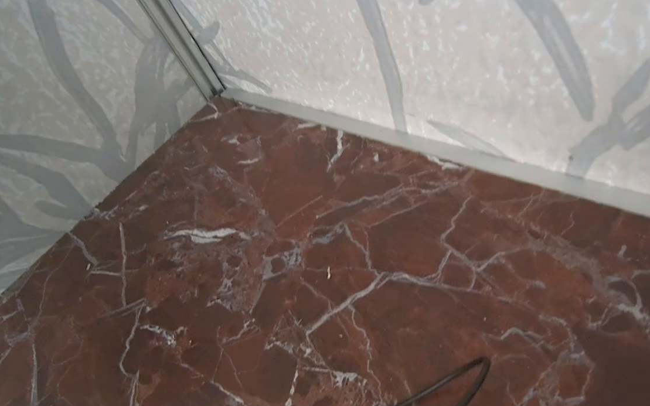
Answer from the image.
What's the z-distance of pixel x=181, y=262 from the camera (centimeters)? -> 46.1 cm
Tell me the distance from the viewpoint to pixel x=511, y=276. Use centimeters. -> 29.0 cm
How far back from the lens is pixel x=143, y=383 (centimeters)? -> 37.2 cm
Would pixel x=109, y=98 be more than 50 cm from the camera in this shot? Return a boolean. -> true
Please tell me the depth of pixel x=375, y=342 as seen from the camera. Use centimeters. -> 30.3 cm
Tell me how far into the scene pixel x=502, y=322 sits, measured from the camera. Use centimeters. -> 27.0 cm
